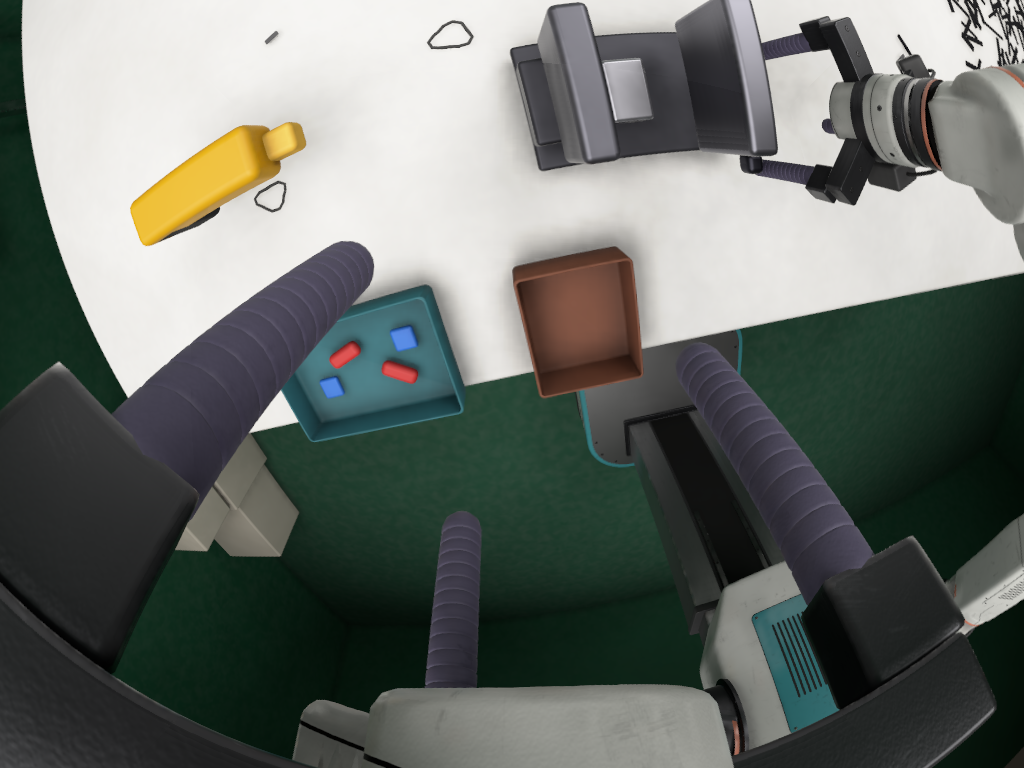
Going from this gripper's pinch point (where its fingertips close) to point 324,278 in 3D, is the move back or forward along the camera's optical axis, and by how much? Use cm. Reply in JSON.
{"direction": "back", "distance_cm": 6.0}

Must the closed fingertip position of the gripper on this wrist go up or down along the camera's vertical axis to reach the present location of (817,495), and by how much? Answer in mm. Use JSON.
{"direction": "down", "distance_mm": 19}

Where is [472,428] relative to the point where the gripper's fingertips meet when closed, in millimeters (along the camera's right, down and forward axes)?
(-142, 159, 1346)

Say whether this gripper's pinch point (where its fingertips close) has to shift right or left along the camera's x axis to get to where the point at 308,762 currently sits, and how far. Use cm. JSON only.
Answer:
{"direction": "left", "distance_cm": 2.5}

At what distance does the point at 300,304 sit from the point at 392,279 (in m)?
0.39

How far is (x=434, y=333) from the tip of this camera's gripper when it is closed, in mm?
298

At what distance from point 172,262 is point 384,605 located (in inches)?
95.22

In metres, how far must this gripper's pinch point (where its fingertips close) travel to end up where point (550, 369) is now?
0.36

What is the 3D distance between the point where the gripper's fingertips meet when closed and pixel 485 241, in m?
0.32

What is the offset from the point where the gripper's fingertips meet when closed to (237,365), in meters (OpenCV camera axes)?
(-0.037, -0.006, -0.092)

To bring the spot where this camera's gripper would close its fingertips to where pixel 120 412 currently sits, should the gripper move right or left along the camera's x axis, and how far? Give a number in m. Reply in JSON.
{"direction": "left", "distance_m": 0.044}

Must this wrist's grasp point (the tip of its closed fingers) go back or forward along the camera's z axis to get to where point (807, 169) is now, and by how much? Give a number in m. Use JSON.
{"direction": "forward", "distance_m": 0.090}

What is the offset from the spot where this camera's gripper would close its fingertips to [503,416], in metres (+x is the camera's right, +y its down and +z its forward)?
(-0.028, 0.113, 1.320)

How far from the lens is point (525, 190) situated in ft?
1.27

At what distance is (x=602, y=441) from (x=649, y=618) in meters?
1.60

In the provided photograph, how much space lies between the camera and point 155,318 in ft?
1.43

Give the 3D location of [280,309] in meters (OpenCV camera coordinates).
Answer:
(-0.041, -0.013, 0.063)

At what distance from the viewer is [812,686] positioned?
31.6 cm

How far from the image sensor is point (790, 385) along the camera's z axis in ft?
4.67

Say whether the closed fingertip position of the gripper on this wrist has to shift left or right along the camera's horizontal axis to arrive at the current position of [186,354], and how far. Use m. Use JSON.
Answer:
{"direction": "left", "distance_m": 0.043}
